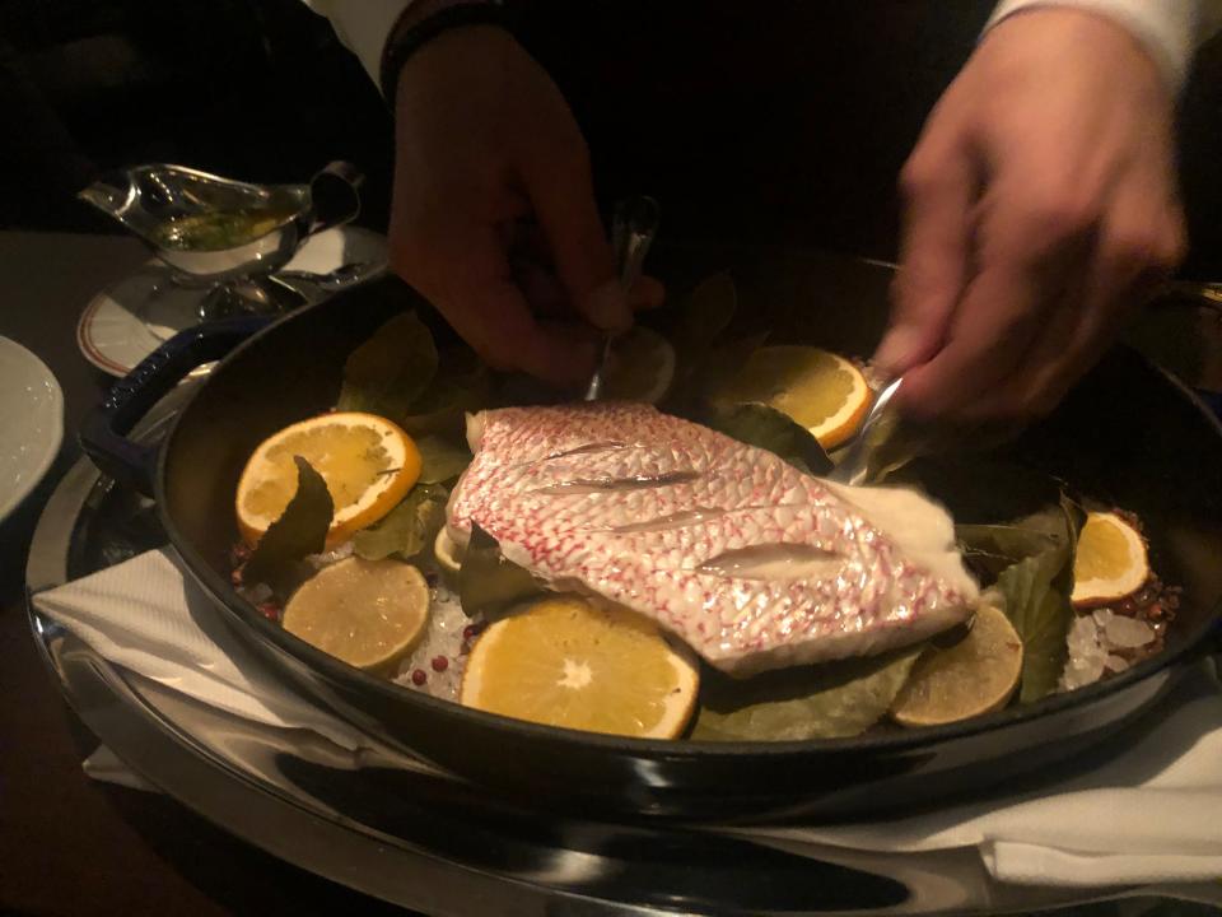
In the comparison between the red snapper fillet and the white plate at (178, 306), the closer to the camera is the red snapper fillet.
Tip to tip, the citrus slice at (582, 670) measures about 7 cm.
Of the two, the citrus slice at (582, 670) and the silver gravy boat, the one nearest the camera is the citrus slice.
